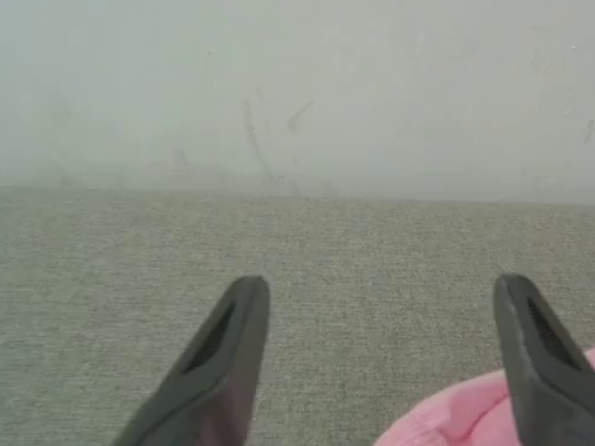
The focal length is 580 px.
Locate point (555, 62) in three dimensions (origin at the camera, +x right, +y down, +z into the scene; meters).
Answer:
(0.179, -0.113, 0.378)

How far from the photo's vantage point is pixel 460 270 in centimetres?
26.8

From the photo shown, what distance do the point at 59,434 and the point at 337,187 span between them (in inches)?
11.69

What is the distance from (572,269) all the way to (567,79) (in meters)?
0.184

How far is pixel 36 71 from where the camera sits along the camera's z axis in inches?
16.78

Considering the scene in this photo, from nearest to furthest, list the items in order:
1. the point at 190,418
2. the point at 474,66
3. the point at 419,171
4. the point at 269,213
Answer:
1. the point at 190,418
2. the point at 269,213
3. the point at 474,66
4. the point at 419,171

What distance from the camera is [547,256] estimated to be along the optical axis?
274 millimetres

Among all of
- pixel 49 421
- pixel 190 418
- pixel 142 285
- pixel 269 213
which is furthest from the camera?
pixel 269 213

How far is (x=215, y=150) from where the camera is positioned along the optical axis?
0.453 m

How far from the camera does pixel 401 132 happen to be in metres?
0.427

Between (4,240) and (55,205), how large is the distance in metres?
0.035

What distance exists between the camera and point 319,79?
408 mm

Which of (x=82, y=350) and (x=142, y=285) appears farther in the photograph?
(x=142, y=285)

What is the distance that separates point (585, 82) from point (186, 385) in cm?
39.4

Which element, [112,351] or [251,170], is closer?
[112,351]

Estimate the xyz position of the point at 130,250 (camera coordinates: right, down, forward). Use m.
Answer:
(-0.079, 0.013, 0.297)

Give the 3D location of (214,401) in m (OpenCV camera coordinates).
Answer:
(-0.011, 0.024, 0.080)

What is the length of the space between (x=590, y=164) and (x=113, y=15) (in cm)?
36.2

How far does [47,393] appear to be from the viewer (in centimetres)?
22.2

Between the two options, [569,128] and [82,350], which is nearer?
[82,350]

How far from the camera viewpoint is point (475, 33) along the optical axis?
37.4 cm

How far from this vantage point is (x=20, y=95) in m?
0.439

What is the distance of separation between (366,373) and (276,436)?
4.0 cm
